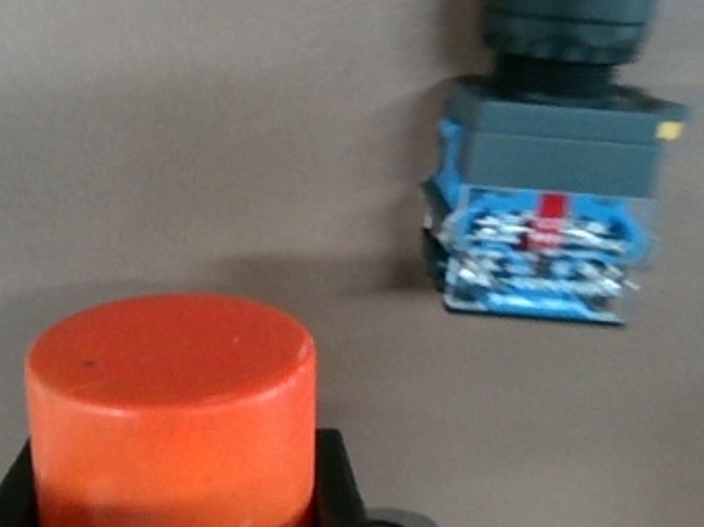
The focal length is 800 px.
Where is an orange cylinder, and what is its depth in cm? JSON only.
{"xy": [173, 404], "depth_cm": 11.6}
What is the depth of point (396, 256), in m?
0.170
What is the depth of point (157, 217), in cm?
17.1
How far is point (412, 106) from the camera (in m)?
0.163
